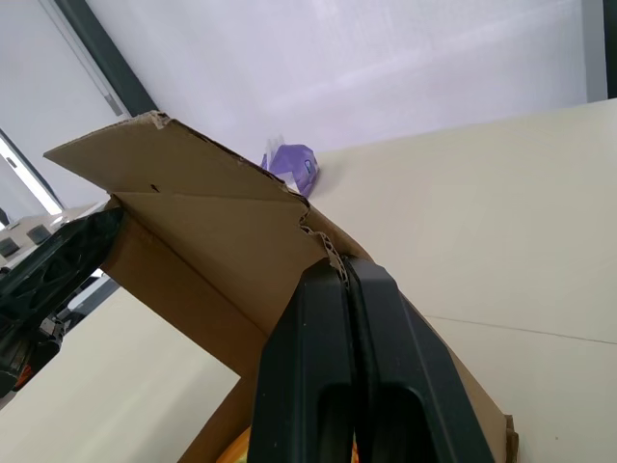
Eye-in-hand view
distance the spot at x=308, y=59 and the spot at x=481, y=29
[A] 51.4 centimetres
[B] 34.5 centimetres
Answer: B
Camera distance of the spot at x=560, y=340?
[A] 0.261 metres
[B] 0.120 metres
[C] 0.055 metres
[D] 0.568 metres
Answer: A
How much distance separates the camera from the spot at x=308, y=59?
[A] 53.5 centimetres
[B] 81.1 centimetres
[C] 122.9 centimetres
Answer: B
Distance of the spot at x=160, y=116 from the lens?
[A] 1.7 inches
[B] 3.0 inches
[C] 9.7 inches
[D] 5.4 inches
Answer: B
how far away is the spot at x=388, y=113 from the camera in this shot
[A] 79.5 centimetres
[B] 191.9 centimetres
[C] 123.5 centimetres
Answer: A
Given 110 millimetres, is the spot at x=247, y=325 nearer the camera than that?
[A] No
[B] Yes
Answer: A
